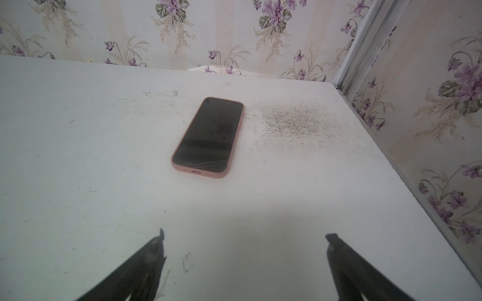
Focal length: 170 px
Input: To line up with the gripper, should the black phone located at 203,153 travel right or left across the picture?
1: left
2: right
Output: 2
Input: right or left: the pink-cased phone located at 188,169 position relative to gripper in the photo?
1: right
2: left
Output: 2
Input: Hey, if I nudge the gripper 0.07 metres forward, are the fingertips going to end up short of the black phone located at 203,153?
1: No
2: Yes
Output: 2
